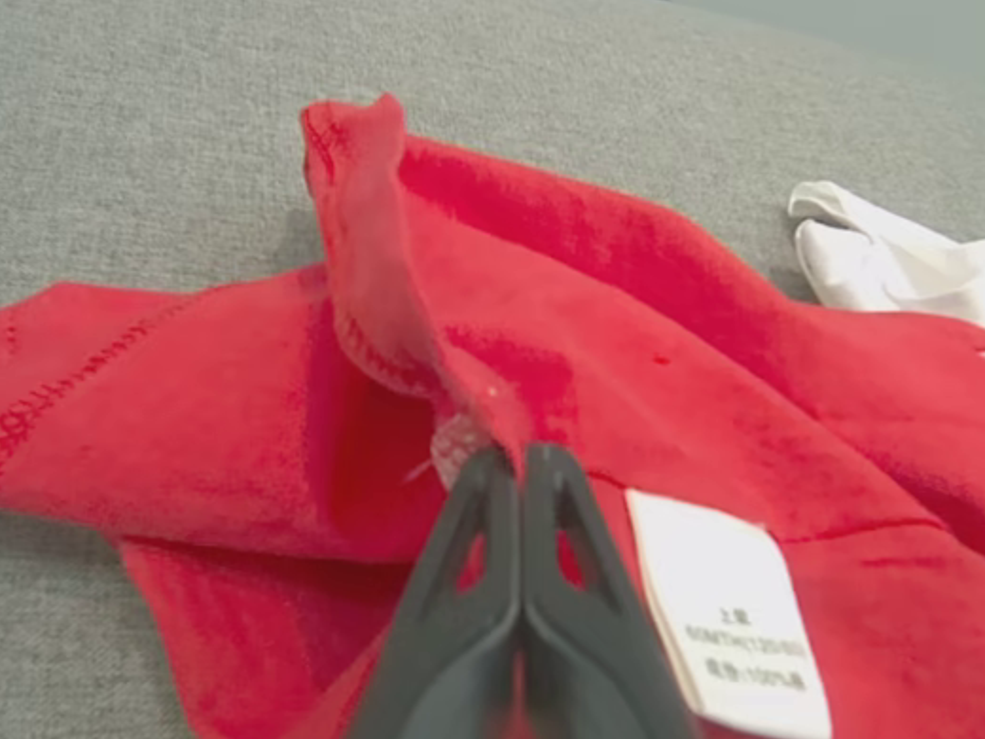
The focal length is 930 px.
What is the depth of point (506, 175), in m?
0.176
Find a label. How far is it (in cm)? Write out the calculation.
Position in the image: (713, 561)
Opposite edges: (691, 504), (763, 735)
Span in the image = sqrt((763 - 691)^2 + (735 - 504)^2) = 242 px
Actual span: about 3.2 cm
Distance from the camera = focal length * actual span / span in the image = 930 * 3.2 / 242 = 12.3 cm
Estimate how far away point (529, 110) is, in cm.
27.8
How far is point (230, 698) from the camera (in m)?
0.141
